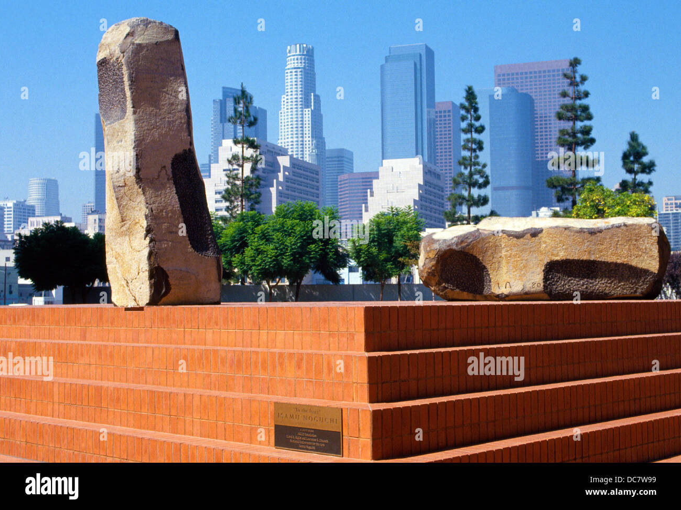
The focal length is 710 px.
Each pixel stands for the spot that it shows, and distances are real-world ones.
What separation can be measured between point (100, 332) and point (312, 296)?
32.1 metres

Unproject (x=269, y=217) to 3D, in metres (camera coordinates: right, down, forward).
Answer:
(-4.16, -2.19, 41.53)

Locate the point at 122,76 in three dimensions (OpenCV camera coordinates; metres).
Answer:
(-2.82, -2.31, 9.17)

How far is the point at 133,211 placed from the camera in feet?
29.8

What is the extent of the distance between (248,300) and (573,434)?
3397 centimetres

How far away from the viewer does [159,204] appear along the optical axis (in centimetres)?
913

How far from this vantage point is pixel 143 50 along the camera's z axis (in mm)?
9189

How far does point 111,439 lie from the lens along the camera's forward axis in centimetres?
693

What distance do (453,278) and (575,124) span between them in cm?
3316

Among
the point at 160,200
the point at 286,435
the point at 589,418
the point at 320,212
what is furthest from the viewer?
the point at 320,212

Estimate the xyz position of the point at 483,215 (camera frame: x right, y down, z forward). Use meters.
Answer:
(9.40, -2.60, 46.75)

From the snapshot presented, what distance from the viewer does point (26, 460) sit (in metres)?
7.56

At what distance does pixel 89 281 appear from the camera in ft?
130

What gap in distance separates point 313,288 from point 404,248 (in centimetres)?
601

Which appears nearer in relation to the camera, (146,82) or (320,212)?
(146,82)

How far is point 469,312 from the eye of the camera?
6.90 metres

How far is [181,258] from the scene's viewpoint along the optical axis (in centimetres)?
920

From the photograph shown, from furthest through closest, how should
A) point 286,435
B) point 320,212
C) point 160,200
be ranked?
point 320,212
point 160,200
point 286,435

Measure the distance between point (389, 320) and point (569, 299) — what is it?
4.47 m

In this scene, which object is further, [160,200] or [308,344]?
[160,200]

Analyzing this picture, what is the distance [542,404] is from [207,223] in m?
5.17

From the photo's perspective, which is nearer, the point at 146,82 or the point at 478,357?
the point at 478,357

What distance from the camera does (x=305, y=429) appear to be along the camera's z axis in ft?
19.2
